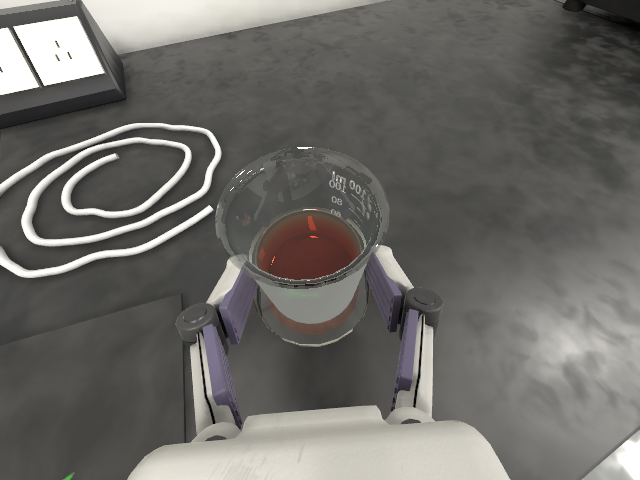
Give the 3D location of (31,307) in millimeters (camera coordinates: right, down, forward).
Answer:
(-249, 58, 198)

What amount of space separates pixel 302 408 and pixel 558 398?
18.1cm

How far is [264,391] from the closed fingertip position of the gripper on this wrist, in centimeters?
10.1

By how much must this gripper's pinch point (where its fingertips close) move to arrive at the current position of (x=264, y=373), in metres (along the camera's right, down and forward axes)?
(-0.037, 0.079, 0.037)

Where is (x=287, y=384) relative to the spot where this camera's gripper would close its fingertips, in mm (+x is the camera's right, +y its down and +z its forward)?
(-19, 85, 34)

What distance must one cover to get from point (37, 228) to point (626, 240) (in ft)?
1.938

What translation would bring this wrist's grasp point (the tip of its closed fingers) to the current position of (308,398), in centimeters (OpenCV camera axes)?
(-0.3, 9.3, 3.0)

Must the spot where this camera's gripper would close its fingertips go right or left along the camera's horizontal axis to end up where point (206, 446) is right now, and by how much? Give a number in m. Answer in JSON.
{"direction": "left", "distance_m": 0.018}

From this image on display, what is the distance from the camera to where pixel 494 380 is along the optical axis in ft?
0.552

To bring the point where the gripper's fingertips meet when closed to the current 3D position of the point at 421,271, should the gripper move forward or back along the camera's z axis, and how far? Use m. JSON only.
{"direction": "forward", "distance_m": 0.075}

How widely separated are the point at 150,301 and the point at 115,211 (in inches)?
4.77

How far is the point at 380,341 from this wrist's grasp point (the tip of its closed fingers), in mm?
93

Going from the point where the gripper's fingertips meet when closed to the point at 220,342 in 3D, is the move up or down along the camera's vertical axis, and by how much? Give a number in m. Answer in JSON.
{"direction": "down", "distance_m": 0.020}

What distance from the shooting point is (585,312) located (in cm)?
19.1

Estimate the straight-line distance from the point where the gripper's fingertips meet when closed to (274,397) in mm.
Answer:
101

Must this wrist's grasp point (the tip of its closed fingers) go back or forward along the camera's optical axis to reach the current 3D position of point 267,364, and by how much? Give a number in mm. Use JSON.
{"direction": "forward", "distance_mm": 40}

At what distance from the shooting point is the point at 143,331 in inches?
7.27

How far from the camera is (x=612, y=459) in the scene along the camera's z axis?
28.77 inches

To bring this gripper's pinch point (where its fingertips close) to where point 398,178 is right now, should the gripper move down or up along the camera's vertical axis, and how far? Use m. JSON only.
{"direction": "up", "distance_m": 0.092}

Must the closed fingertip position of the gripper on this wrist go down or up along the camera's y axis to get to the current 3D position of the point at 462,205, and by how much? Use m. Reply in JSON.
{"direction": "up", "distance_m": 0.058}
